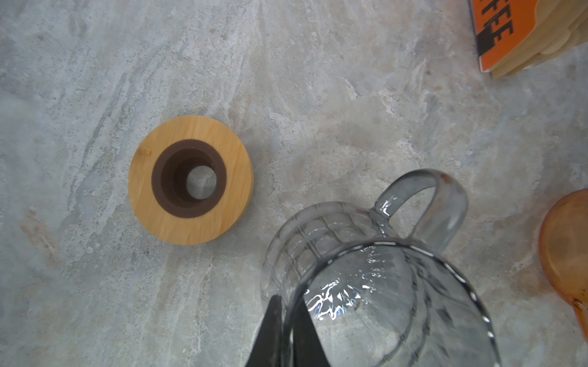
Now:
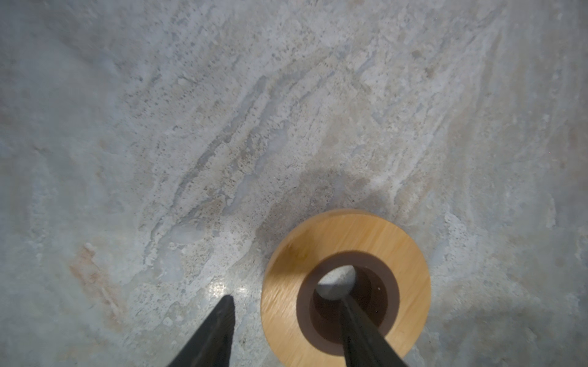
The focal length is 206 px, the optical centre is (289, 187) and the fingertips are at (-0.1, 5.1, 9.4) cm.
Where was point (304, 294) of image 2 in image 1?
[155, 178]
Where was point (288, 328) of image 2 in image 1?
[151, 205]
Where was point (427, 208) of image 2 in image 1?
[254, 114]
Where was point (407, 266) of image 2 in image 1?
[222, 139]
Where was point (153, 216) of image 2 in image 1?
[70, 175]
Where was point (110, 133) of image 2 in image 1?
[40, 133]
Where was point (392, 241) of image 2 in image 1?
[206, 127]
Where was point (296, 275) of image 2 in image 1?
[147, 167]
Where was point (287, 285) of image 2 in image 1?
[143, 175]
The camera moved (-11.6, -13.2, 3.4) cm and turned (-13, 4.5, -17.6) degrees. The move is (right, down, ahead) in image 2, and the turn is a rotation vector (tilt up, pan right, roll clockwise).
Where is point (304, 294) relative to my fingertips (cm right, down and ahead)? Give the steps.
Same point in image 1: (155, 178)
Lens distortion: small
Without the rotation = (155, 178) rotated by (13, -4.5, 17.6) degrees = (139, 80)
Disparity in y = 80 − 294 = -214 px
Pixels from centre = 80 − 187 = -107 px
Depth = (focal length × move down − pixels from centre × move ahead) / disparity = (206 × (-13.2) − (-107) × 3.4) / (-214) = (-2719.2 − (-363.8)) / (-214) = -2355.4 / (-214) = 11.0 cm
Right of the camera ≈ 0.8 cm
Down from the camera ≈ 5.3 cm
Offset = (right, down, depth) − fingertips = (0.8, 5.3, 11.0) − (-0.1, 5.1, 9.4) = (0.9, 0.2, 1.6) cm
Between the fingers? maybe
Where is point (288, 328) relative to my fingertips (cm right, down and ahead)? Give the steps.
Same point in image 1: (151, 205)
Lens distortion: small
Without the rotation = (151, 205) rotated by (13, -4.5, 17.6) degrees = (130, 109)
Disparity in y = 109 − 328 = -219 px
Pixels from centre = 109 − 187 = -78 px
Depth = (focal length × move down − pixels from centre × move ahead) / disparity = (206 × (-13.2) − (-78) × 3.4) / (-219) = (-2719.2 − (-265.2)) / (-219) = -2454 / (-219) = 11.2 cm
Right of the camera ≈ 0.0 cm
Down from the camera ≈ 7.1 cm
Offset = (right, down, depth) − fingertips = (0.0, 7.1, 11.2) − (-0.1, 5.1, 9.4) = (0.1, 2.0, 1.8) cm
Between the fingers? no
